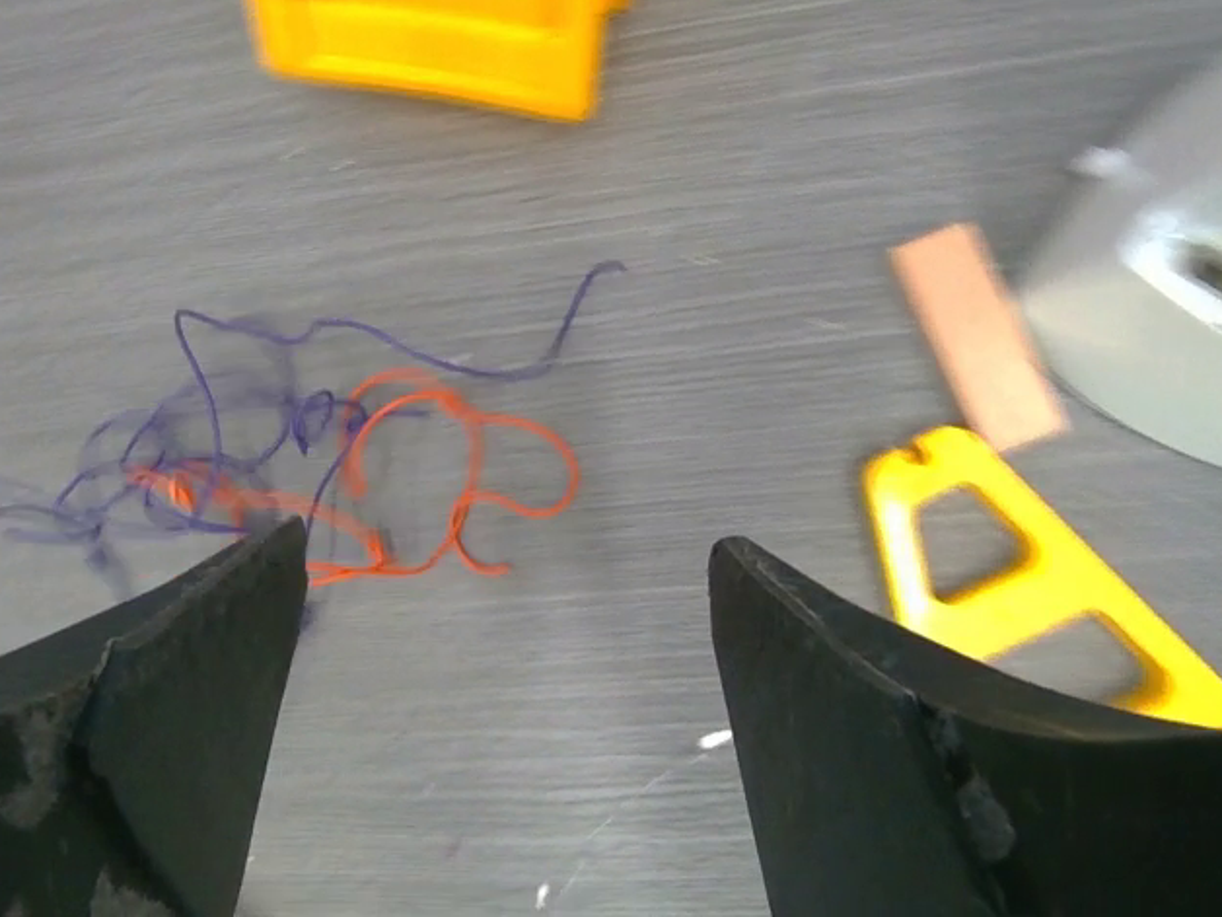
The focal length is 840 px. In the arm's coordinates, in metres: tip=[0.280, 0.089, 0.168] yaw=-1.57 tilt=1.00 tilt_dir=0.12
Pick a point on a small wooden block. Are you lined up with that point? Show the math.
Small wooden block: pixel (960, 298)
Where the gripper would land if lowered straight down: (595, 545)
Offset right in the picture ≈ 0.123 m
Offset up in the picture ≈ 0.081 m
Picture right, in the arm's axes = (cos(yaw), sin(yaw)) = (cos(-1.57), sin(-1.57)) = (0.001, -1.000)
Picture up, in the arm's axes = (-sin(yaw), cos(yaw)) = (1.000, 0.001)
Move = offset right · picture right + offset up · picture up = 0.123 · (0.001, -1.000) + 0.081 · (1.000, 0.001) = (0.081, -0.123) m
Goal = tip + move = (0.280, 0.089) + (0.081, -0.123) = (0.361, -0.034) m
Length of the move = √(0.081² + (-0.123)²) = 0.147 m
Lined up (within 0.02 m)? 0.147 ≥ 0.02, so no
